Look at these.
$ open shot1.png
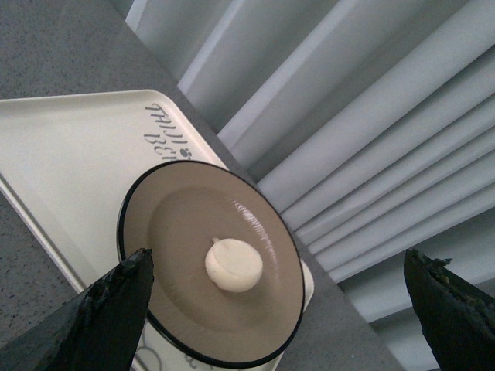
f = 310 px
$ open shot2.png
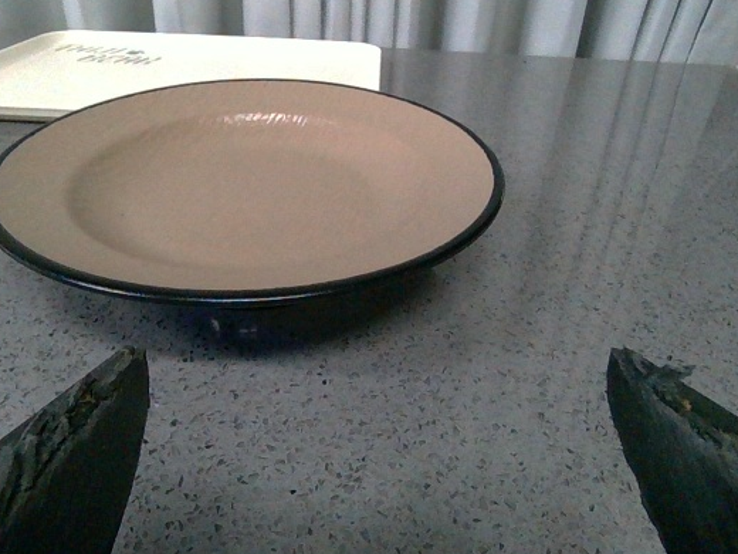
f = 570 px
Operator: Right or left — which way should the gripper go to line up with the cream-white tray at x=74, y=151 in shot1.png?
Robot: Left.
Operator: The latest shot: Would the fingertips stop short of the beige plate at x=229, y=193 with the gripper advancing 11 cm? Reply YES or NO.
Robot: YES.
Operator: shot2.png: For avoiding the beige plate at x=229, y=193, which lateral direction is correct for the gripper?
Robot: Right.
